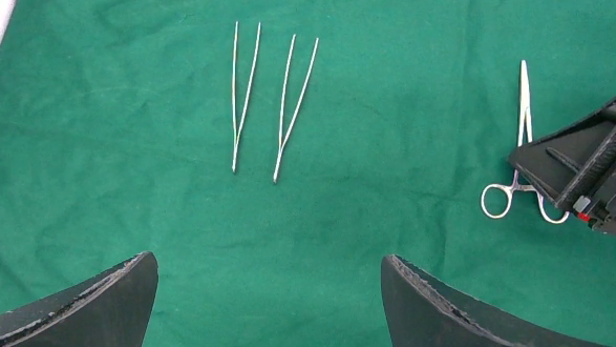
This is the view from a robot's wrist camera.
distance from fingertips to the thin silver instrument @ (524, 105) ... 0.307 m
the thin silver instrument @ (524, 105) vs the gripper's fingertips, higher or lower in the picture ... higher
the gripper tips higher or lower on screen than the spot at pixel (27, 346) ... higher
